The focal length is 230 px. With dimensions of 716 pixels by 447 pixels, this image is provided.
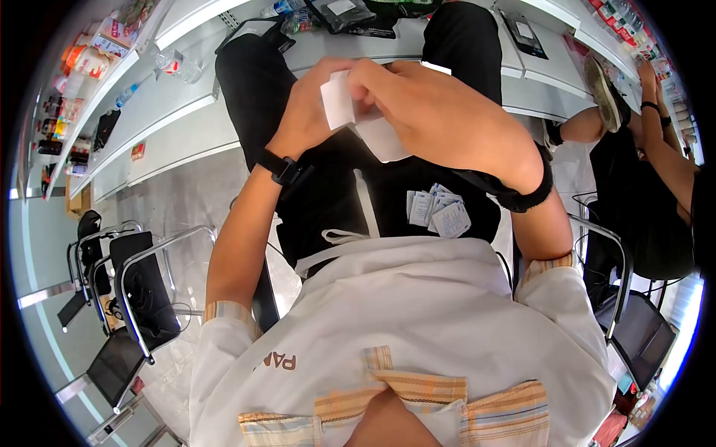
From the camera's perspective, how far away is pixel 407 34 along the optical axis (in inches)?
19.15

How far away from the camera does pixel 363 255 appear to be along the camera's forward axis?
0.299m

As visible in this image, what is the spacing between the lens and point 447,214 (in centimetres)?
31.9

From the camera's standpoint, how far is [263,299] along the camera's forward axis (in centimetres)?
34.4

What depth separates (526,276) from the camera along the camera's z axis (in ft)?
0.813

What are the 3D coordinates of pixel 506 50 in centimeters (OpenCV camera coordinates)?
(47.4, -55.2, 46.7)

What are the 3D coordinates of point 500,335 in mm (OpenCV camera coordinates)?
(141, 114, 177)

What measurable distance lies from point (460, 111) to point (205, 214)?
1.263m

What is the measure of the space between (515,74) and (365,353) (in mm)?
810

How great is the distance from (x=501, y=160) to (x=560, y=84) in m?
0.829

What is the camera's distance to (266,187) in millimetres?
267

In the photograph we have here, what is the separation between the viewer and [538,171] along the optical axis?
13.4 cm

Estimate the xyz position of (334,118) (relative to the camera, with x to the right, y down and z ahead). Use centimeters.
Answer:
(-2.1, -8.8, 18.1)

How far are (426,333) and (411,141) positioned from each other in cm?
18.1

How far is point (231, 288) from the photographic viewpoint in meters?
0.278

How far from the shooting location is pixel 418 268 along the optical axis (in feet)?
0.975
